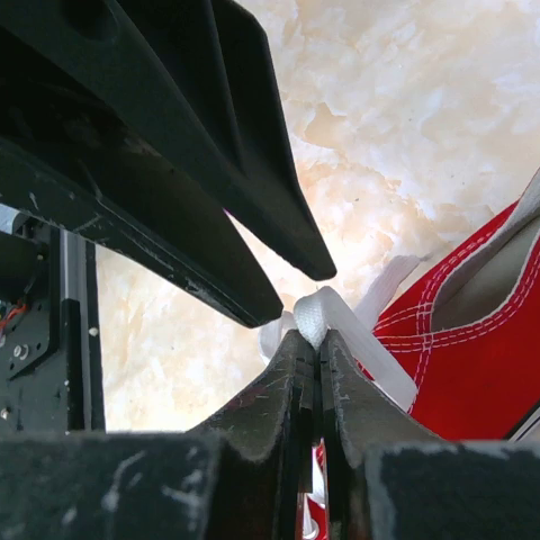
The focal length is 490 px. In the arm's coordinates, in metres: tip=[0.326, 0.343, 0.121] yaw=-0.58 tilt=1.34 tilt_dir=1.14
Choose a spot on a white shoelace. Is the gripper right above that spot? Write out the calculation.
White shoelace: at (321, 314)
Going straight down, the gripper lands at: (433, 395)
Gap right in the picture ≈ 0.009 m (measured in the arm's xy plane; from this camera angle, the point appears left of the landing spot)
Gap up in the picture ≈ 0.002 m
Picture right, in the arm's axes = (cos(yaw), sin(yaw)) = (cos(-0.58), sin(-0.58)) = (0.836, -0.548)
Picture up, in the arm's axes = (-sin(yaw), cos(yaw)) = (0.548, 0.836)
Move = gap right * picture right + gap up * picture up = 0.009 * (0.836, -0.548) + 0.002 * (0.548, 0.836) = (0.009, -0.003) m
Target = tip + move = (0.326, 0.343) + (0.009, -0.003) = (0.335, 0.340) m
Length of the move = sqrt(0.009^2 + (-0.003)^2) = 0.009 m
Lined up (within 0.02 m)? 0.009 < 0.02, so yes
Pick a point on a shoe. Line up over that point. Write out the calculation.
Shoe: at (530, 309)
Going straight down, the gripper lands at: (433, 395)
Gap right in the picture ≈ 0.056 m
Gap up in the picture ≈ 0.014 m
Picture right, in the arm's axes = (cos(yaw), sin(yaw)) = (cos(-0.58), sin(-0.58)) = (0.836, -0.548)
Picture up, in the arm's axes = (-sin(yaw), cos(yaw)) = (0.548, 0.836)
Move = gap right * picture right + gap up * picture up = 0.056 * (0.836, -0.548) + 0.014 * (0.548, 0.836) = (0.054, -0.019) m
Target = tip + move = (0.326, 0.343) + (0.054, -0.019) = (0.380, 0.324) m
Length of the move = sqrt(0.054^2 + (-0.019)^2) = 0.057 m
Lined up before moving (within 0.02 m)? 0.057 >= 0.02, so no
